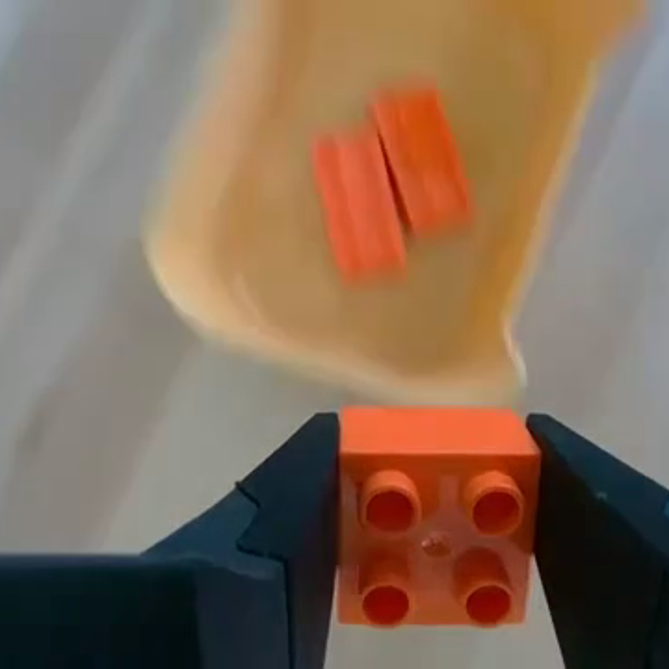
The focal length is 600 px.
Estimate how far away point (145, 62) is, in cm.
28.6
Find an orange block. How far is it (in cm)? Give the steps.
Location: (437, 463)
Opposite edges: (436, 622), (441, 409)
Apparent size = sqrt((441 - 436)**2 + (622 - 409)**2) = 213 px
Actual size ~ 3.5 cm
Distance from the camera = focal length * actual size / apparent size = 600 * 3.5 / 213 = 9.9 cm
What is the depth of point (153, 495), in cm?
28.5
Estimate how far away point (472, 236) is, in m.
0.296
